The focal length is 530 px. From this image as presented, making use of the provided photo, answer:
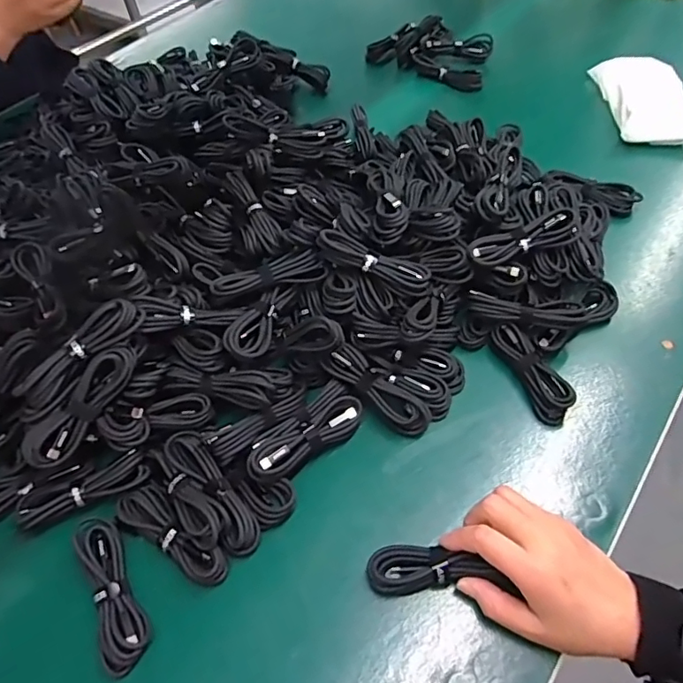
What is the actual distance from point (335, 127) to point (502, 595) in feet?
1.959

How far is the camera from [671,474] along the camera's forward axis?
1.184 metres

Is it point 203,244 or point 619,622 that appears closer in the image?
point 619,622

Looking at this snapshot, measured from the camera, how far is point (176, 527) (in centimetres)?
43.0

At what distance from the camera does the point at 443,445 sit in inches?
19.02

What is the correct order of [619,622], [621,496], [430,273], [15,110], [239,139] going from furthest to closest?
1. [15,110]
2. [239,139]
3. [430,273]
4. [621,496]
5. [619,622]

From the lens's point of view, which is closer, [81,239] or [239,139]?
[81,239]

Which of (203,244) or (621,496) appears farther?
(203,244)

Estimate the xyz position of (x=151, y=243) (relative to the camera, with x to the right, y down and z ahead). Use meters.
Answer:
(-0.185, -0.096, 0.519)

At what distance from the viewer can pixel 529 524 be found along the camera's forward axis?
38.0 centimetres

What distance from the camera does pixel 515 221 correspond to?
0.531m

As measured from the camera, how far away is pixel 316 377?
20.22 inches

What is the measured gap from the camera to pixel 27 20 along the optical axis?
679mm

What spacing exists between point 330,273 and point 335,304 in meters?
0.042

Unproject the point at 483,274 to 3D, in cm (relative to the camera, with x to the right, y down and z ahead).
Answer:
(14.0, -6.7, 52.0)

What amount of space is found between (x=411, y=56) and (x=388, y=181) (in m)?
0.393

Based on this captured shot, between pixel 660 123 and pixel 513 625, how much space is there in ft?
2.118

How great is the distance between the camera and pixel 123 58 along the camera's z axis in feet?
2.956

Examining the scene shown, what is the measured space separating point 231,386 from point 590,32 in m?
0.977

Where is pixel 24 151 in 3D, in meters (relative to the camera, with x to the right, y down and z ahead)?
(-0.416, -0.250, 0.699)

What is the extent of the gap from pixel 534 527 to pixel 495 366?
0.182m

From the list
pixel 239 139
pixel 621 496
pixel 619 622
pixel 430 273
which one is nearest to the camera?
pixel 619 622

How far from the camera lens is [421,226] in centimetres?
51.6
